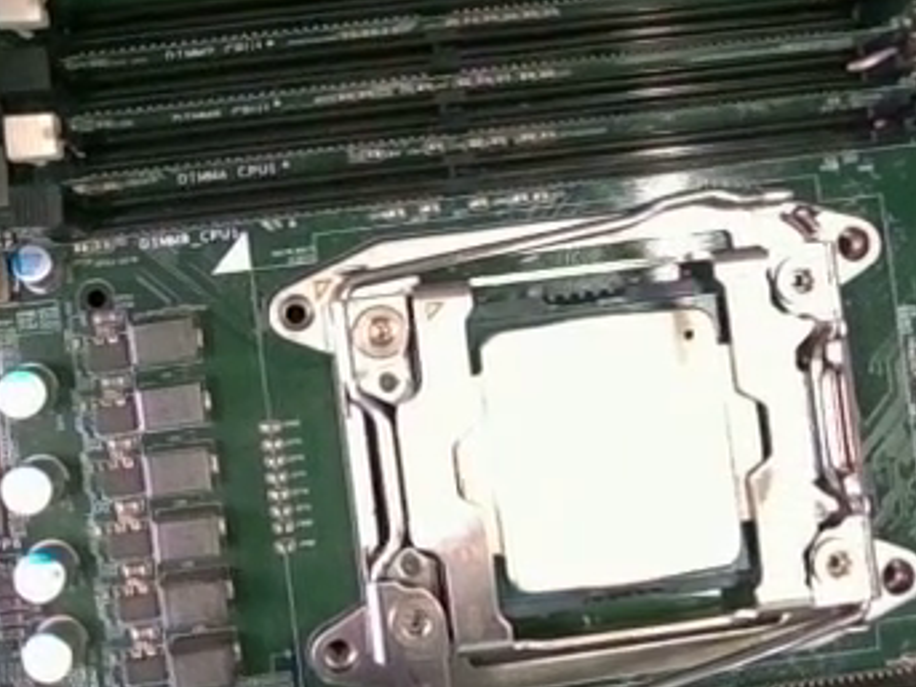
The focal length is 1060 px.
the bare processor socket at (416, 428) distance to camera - not in this picture
width across the cpu at (618, 447) - 4 cm
